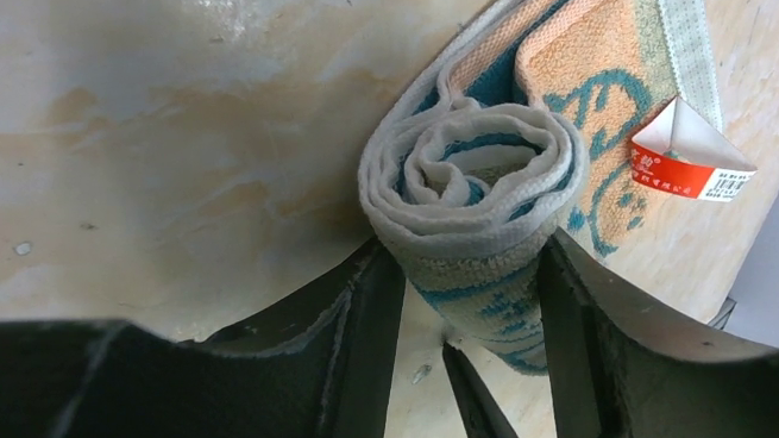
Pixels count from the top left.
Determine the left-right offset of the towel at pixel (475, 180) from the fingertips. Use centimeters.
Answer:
0.2 centimetres right
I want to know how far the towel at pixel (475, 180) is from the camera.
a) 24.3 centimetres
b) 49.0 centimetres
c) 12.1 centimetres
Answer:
c)
